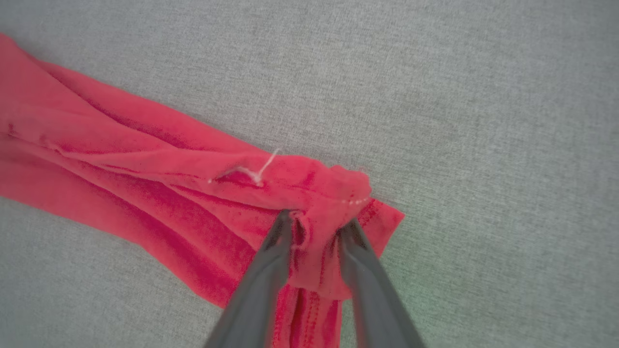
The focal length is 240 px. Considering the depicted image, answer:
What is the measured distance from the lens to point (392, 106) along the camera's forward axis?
14.8 centimetres

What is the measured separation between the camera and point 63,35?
0.209m

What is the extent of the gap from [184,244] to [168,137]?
66mm

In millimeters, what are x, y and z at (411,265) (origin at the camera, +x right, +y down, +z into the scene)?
(56, 50, 129)

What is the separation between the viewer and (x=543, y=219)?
12.4 cm

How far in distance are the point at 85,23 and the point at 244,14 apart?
158 millimetres

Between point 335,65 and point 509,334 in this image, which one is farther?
point 335,65

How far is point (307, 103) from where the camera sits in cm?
15.6

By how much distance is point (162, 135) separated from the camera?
148 millimetres

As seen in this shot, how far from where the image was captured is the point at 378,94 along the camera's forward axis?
151mm

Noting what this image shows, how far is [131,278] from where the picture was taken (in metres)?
0.154

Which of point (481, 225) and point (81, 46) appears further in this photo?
point (81, 46)

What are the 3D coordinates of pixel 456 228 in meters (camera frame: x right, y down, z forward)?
(0.081, 0.031, 0.129)

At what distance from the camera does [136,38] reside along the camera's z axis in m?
0.191

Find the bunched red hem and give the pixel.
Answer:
(333,193)

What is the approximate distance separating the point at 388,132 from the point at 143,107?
0.159m

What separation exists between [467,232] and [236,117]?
0.154m
